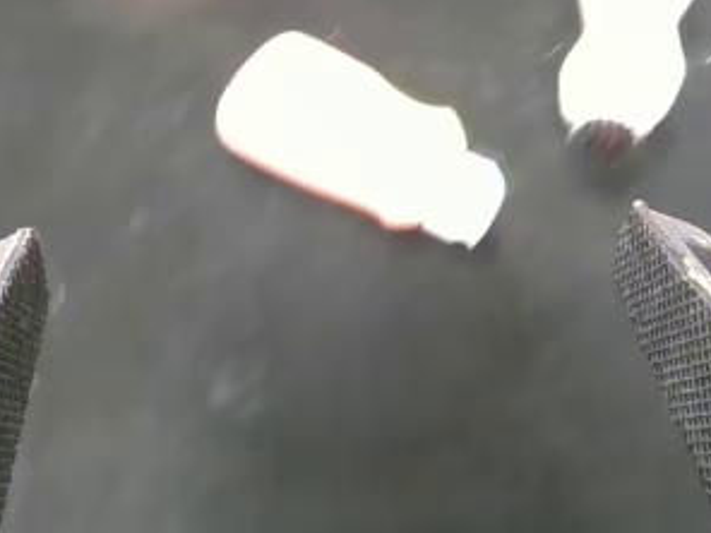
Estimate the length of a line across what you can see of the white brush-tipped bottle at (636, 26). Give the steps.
Actual size ≈ 4.4 cm
Edges: (581, 15), (677, 35)
Size in pixels = √((677 - 581)² + (35 - 15)²) = 98 px
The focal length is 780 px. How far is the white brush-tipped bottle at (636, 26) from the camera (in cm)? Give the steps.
Distance = focal length × actual size / size in pixels = 780 × 4.4 / 98 = 35.0 cm
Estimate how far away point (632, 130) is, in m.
0.303
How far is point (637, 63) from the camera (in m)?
0.318
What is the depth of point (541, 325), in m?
0.288
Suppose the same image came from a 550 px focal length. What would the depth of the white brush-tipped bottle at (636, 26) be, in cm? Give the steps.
Distance = focal length × actual size / size in pixels = 550 × 4.4 / 98 = 24.7 cm
